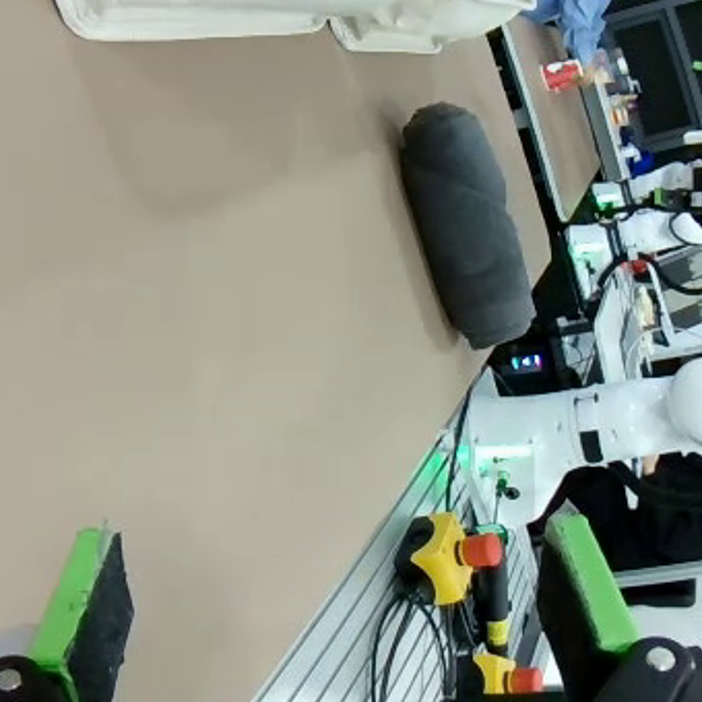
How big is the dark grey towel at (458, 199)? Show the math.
Real size ≈ 21.0 cm
Edges: (430, 106), (502, 341)
Size in the image = √((502 - 430)² + (341 - 106)²) = 246 px
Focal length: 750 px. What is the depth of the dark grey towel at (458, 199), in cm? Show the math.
Distance = focal length · real size / size in the image = 750 · 21.0 / 246 = 64.0 cm
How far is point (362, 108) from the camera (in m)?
0.59
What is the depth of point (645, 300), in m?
2.85
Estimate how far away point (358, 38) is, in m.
0.58
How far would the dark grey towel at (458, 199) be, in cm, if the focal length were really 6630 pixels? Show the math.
Distance = focal length · real size / size in the image = 6630 · 21.0 / 246 = 566.0 cm
